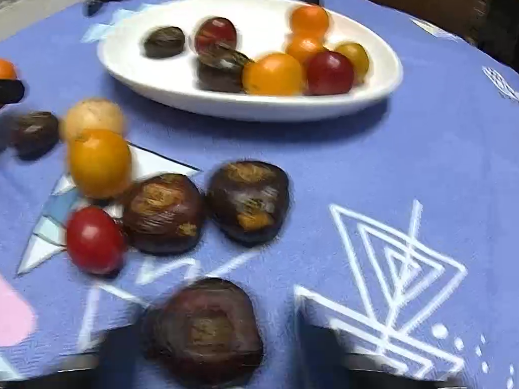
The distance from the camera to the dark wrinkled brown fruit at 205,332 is 10.0 centimeters.
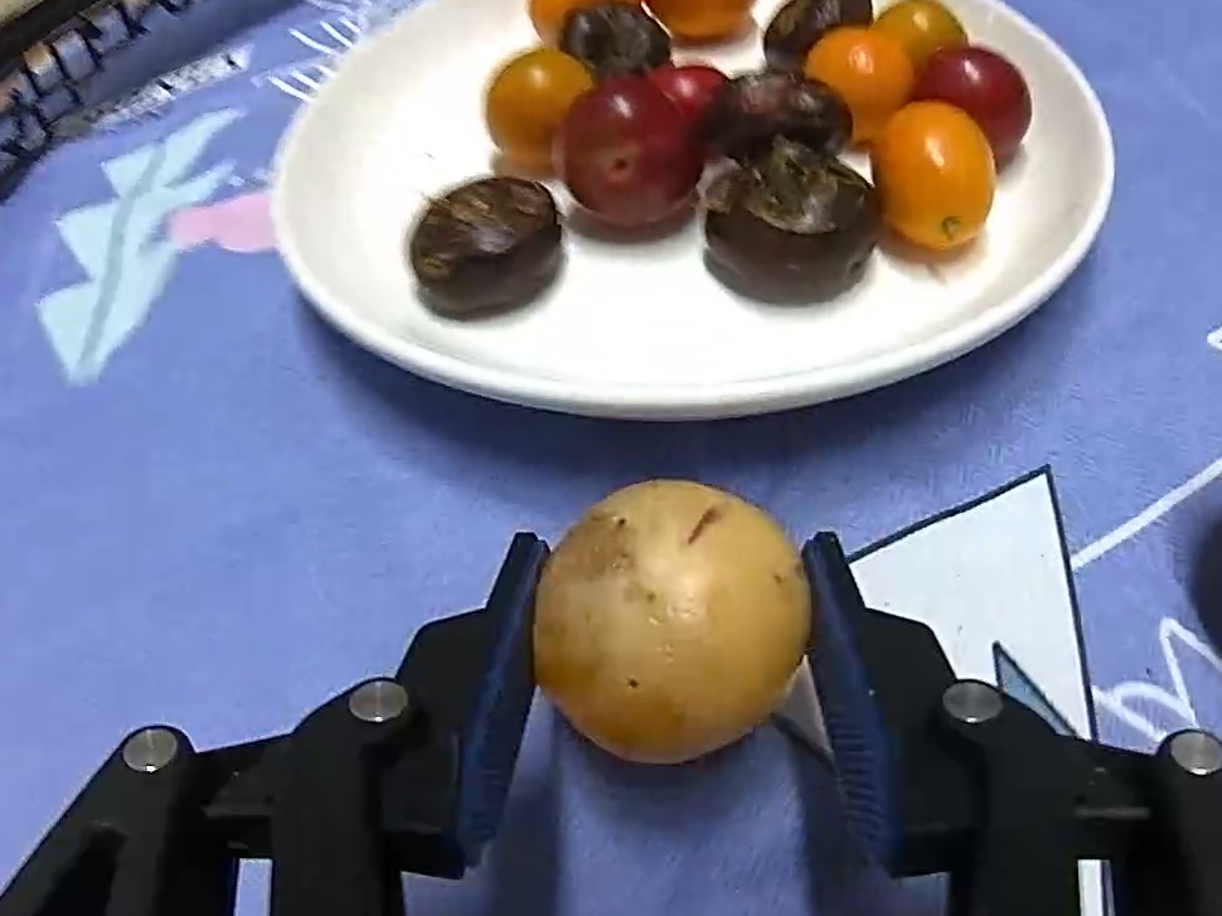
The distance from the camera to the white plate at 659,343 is 18.7 centimeters.
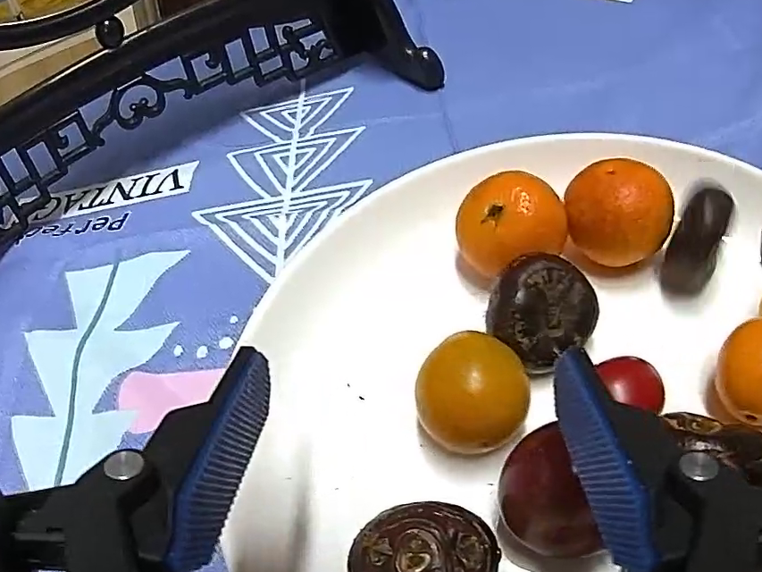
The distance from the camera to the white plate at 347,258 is 21.8 centimeters.
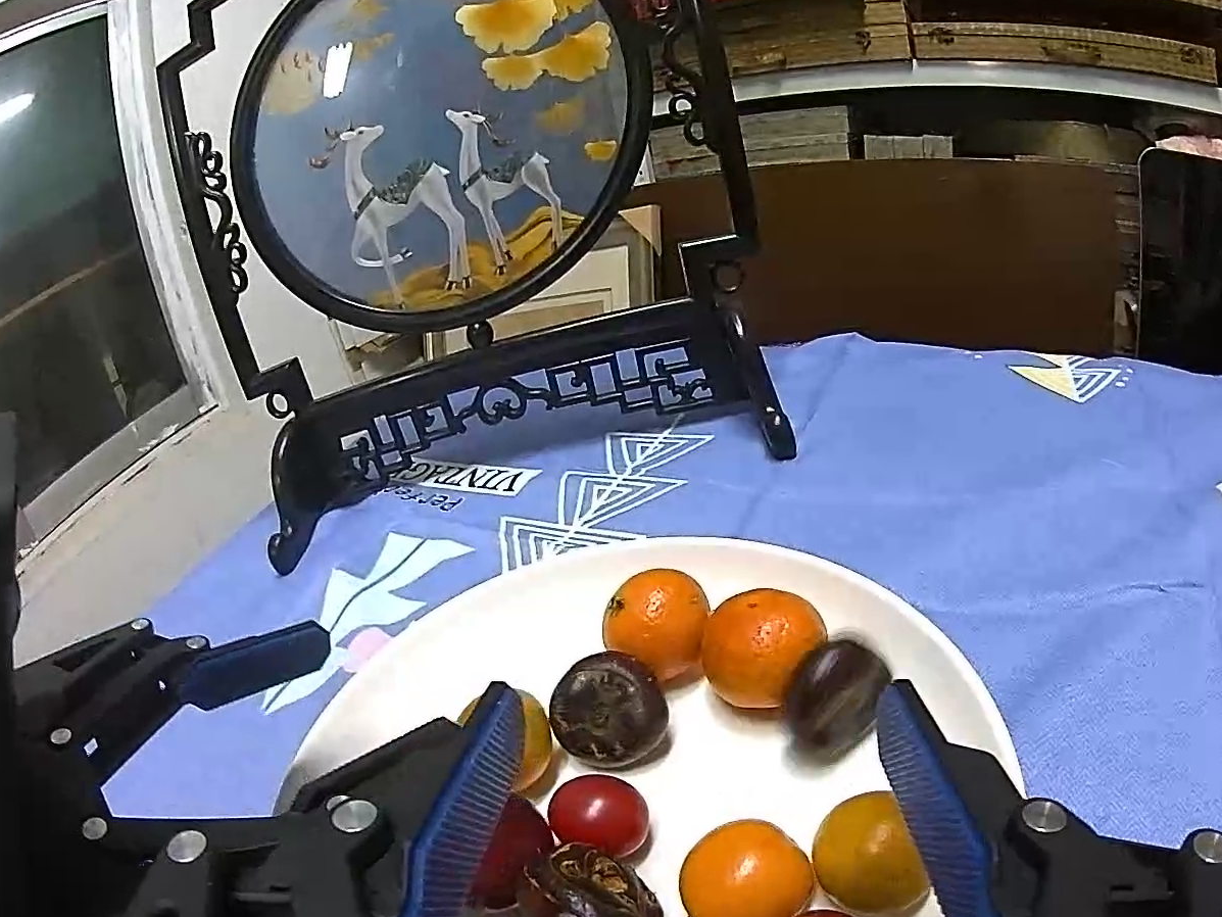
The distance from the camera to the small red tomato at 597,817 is 17.2 centimeters.
